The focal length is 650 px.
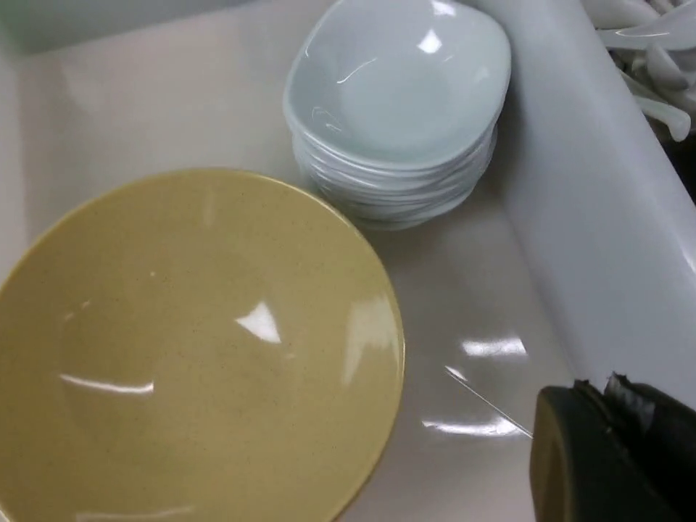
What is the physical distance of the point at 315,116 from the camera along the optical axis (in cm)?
39.7

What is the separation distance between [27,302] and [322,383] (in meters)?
0.17

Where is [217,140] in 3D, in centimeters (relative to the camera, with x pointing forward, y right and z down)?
(50.5, -10.1, -9.3)

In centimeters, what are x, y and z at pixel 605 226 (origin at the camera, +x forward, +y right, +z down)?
(35.1, 13.7, -1.8)

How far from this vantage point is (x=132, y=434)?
14.89 inches

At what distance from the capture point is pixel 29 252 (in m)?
0.36

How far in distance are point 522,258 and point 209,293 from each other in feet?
0.70

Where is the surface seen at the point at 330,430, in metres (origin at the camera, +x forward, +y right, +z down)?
(0.352, -0.009, 0.092)

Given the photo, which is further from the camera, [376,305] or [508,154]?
[508,154]

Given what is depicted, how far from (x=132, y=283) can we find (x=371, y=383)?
161 millimetres

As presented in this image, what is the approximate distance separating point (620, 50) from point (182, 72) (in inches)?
12.96

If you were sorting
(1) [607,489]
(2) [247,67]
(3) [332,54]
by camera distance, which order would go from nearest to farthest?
(1) [607,489], (3) [332,54], (2) [247,67]

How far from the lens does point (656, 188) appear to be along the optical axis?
1.021ft

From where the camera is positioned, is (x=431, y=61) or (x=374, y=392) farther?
(x=431, y=61)

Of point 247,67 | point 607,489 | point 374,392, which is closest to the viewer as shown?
point 607,489

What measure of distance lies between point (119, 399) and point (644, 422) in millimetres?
342

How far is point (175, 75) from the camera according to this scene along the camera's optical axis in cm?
53.2

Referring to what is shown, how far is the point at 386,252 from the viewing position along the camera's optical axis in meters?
0.46

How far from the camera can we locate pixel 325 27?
0.41 m

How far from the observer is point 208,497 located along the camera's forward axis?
13.88 inches

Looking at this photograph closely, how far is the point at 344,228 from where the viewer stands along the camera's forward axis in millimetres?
363

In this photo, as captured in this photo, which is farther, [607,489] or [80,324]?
[80,324]

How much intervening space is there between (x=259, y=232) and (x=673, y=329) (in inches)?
8.93
